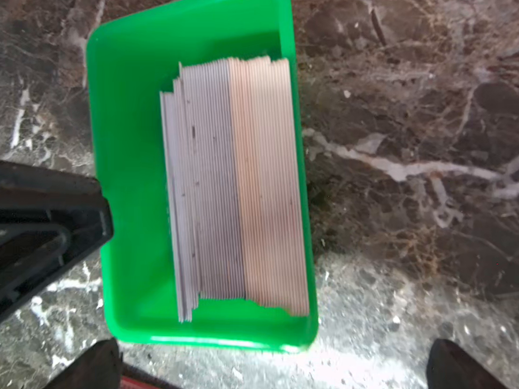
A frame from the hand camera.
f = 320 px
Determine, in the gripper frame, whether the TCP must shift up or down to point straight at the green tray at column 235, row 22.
up
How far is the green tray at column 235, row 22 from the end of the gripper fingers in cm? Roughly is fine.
12
